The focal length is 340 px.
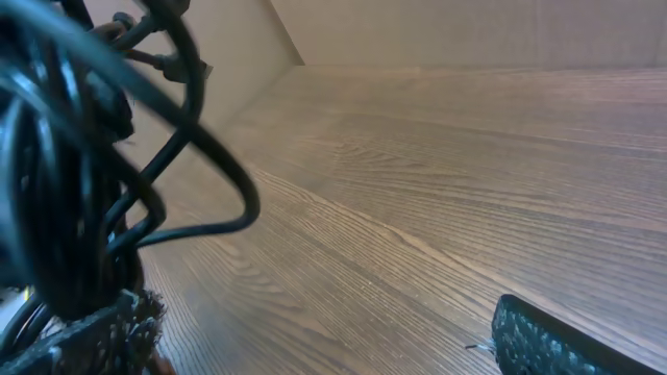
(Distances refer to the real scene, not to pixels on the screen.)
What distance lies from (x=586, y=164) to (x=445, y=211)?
0.576 ft

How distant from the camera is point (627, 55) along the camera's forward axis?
1.548ft

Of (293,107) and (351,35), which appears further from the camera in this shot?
(293,107)

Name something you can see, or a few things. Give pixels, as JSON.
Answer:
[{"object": "cables", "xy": [52, 208]}]

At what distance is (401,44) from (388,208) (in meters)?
0.414

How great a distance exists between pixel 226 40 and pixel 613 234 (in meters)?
0.964

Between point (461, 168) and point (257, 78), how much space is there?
29.46 inches

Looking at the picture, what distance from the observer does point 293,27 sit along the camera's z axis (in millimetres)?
956

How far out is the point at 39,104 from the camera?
0.104 metres

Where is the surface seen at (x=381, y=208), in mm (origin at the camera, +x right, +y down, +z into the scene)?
(78, 34, 514)

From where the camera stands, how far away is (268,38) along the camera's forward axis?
1.028 meters

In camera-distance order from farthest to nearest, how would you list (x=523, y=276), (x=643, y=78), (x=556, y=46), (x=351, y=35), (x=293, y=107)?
(x=293, y=107), (x=351, y=35), (x=556, y=46), (x=643, y=78), (x=523, y=276)

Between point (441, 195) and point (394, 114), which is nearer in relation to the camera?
point (441, 195)

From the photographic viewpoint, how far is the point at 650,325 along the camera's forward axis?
11.33 inches

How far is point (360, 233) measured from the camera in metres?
0.500

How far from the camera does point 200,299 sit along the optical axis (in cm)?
56.3

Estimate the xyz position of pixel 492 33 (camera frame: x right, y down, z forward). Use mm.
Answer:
(278, -263, 578)

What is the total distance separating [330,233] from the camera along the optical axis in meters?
0.527
